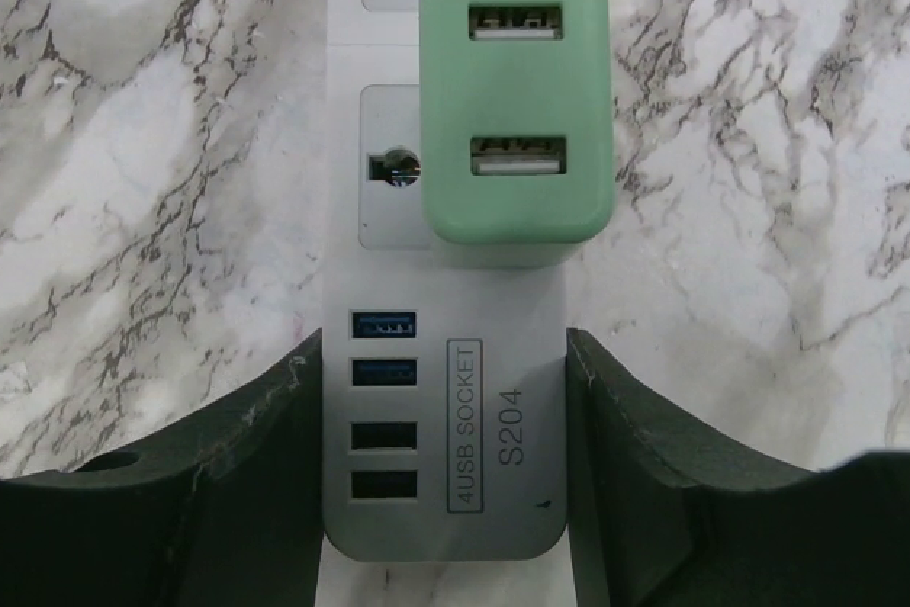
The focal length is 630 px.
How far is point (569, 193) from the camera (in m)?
0.093
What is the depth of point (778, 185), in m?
0.179
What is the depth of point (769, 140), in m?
0.180
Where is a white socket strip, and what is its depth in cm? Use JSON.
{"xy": [444, 468], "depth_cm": 12.2}
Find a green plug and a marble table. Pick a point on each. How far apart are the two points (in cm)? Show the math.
Green plug: at (517, 113), depth ≈ 9.4 cm
Marble table: at (809, 201), depth ≈ 18.0 cm
Offset across the image ≈ 8.9 cm
Depth offset = 18.0 - 9.4 = 8.6 cm
Total distance = √(offset across the image² + depth offset²) = √(8.9² + 8.6²) = 12.4 cm
